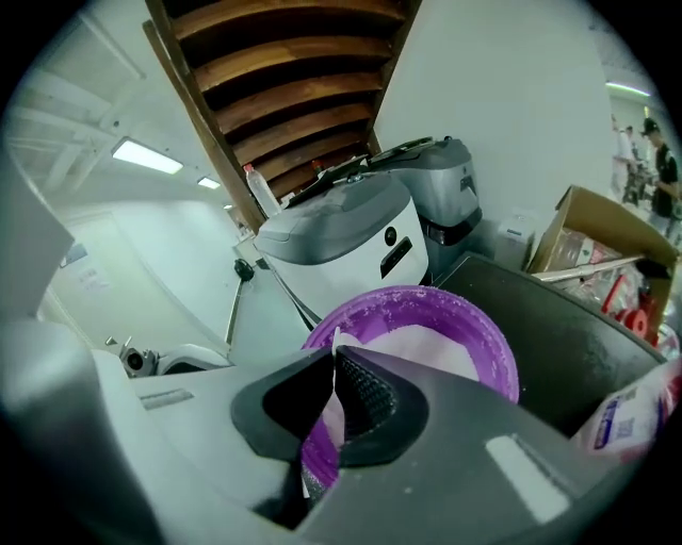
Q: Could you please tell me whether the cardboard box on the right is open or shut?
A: The cardboard box is open.
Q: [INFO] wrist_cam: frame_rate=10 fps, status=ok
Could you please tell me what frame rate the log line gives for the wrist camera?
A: The log line gives a frame rate of 10 fps.
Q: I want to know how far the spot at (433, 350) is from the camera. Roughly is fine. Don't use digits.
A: one hundred forty-six millimetres
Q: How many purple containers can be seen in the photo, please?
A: There is one purple container.
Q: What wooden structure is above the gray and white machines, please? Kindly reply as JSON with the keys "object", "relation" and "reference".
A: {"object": "wooden staircase", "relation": "above", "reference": "gray and white machines"}
